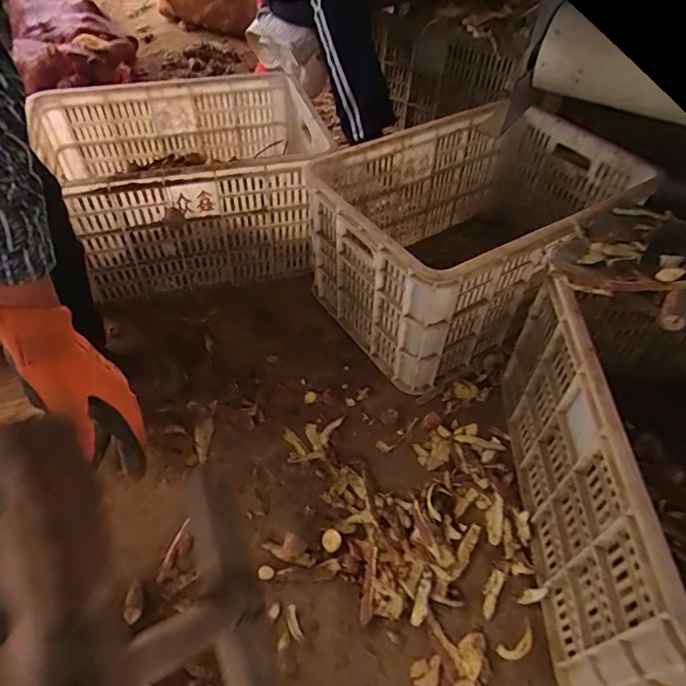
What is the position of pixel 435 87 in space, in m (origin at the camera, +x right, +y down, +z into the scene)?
(0.255, -0.706, 1.346)

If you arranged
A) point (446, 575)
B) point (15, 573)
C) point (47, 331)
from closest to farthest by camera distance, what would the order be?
point (15, 573) < point (47, 331) < point (446, 575)

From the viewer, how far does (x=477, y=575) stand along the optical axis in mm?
661

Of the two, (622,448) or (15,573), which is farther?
(622,448)

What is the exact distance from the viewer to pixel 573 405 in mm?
607

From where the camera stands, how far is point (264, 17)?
4.751 ft

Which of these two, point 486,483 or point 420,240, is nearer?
point 486,483

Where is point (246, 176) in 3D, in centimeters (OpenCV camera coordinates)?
(-17.0, -29.2, 85.3)

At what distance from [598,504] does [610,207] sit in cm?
47.1

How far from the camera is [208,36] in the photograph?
2118 mm

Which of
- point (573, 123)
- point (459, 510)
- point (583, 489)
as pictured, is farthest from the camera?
point (573, 123)

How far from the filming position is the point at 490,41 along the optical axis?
43.74 inches

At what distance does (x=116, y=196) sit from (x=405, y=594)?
75.4 cm

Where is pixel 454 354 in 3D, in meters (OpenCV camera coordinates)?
(0.192, 0.020, 0.836)

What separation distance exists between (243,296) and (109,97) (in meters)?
0.500

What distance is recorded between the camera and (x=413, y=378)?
834 millimetres

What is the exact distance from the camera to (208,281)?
1003mm

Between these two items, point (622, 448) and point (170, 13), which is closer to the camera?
point (622, 448)

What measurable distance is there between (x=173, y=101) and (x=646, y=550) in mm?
1138

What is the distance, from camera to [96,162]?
3.601 ft

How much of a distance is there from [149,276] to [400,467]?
602mm

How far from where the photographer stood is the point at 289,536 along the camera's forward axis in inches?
26.19

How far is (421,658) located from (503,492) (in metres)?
0.255
